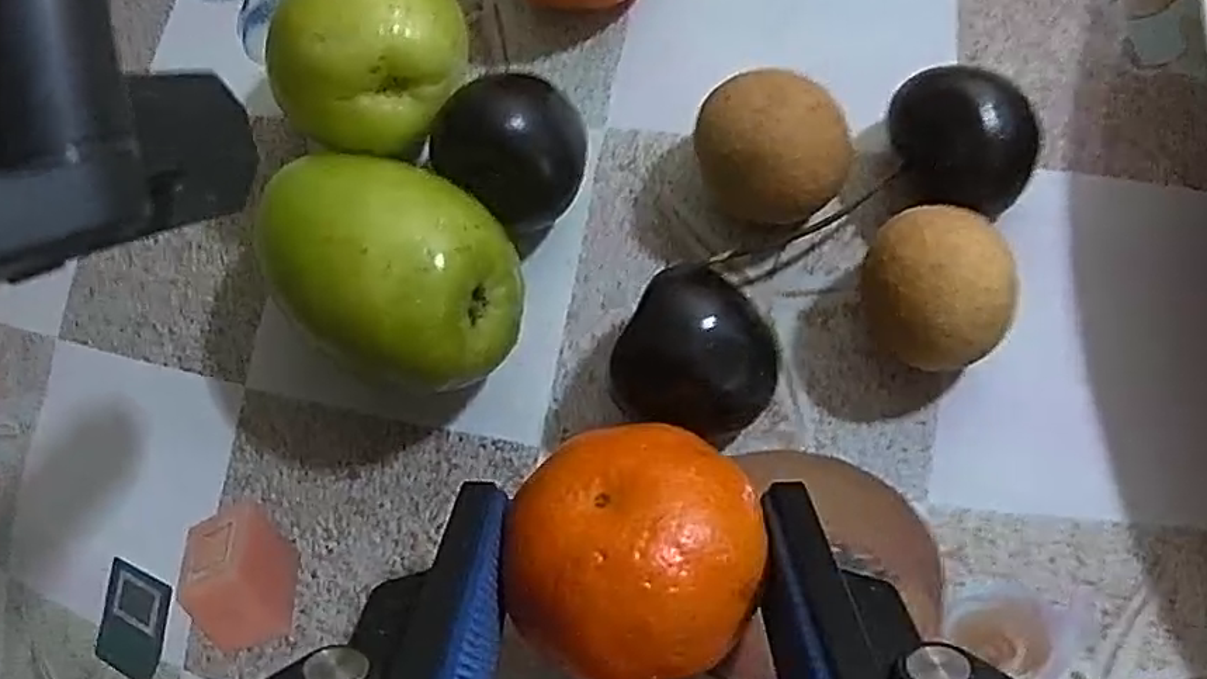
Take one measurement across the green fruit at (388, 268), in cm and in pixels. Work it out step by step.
Real size ≈ 3.2 cm
Endpoints: (345, 356), (434, 176)
Size in the image = √((434 - 345)² + (356 - 176)²) = 201 px
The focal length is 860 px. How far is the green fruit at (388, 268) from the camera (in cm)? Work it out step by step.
Distance = focal length × real size / size in the image = 860 × 3.2 / 201 = 13.7 cm
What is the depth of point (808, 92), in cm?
13.6
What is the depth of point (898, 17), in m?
0.16
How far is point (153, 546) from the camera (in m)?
0.16
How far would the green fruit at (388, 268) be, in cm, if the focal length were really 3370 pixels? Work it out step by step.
Distance = focal length × real size / size in the image = 3370 × 3.2 / 201 = 53.7 cm
